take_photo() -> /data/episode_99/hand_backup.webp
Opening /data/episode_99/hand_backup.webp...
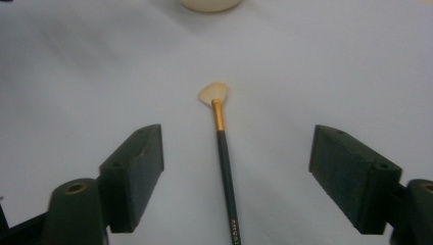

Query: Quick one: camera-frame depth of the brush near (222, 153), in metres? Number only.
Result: 0.177
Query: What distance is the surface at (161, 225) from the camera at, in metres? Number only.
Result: 0.154
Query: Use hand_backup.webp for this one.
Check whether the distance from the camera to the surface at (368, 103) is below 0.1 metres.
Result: no
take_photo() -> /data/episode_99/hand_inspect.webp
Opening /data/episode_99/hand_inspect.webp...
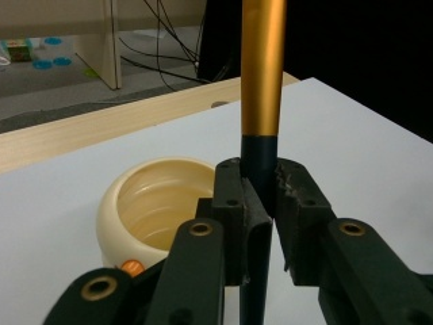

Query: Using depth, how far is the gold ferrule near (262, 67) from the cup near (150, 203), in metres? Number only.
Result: 0.182
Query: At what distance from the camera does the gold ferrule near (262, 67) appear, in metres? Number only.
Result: 0.086
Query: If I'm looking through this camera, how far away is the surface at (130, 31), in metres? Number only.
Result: 2.441
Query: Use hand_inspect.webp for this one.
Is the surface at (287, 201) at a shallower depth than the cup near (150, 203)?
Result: yes
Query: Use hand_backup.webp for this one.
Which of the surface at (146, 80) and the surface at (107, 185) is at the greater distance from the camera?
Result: surface at (146, 80)
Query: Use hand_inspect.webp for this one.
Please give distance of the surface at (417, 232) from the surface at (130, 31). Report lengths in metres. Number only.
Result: 2.573
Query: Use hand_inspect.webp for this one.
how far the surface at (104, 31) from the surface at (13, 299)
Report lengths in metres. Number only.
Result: 1.657
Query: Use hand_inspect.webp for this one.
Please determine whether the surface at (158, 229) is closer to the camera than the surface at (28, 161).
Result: yes
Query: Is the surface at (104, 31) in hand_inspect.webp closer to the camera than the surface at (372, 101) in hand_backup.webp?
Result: no
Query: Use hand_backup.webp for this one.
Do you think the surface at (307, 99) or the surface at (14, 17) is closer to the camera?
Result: surface at (307, 99)
